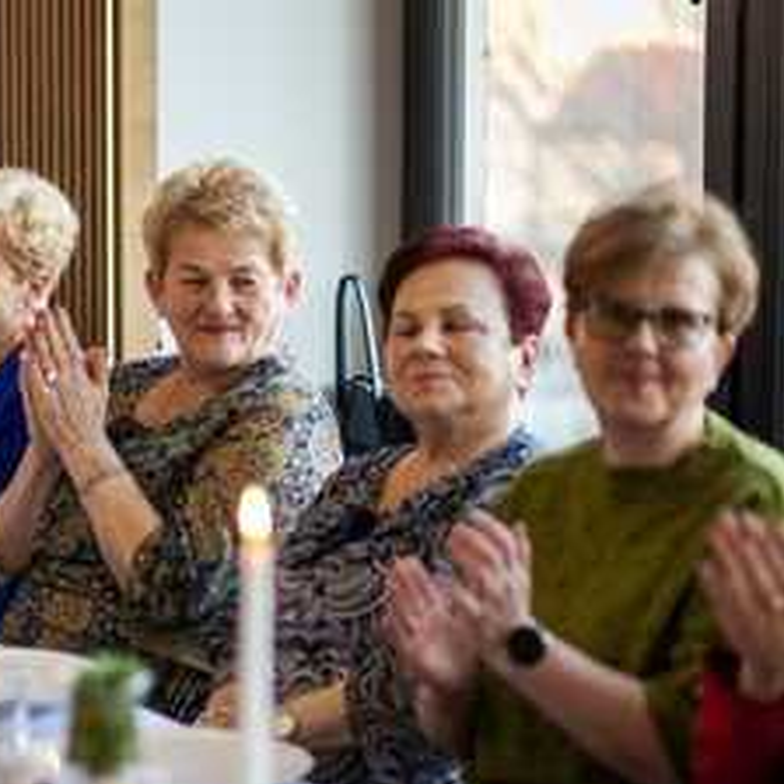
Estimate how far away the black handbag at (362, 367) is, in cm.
509.2
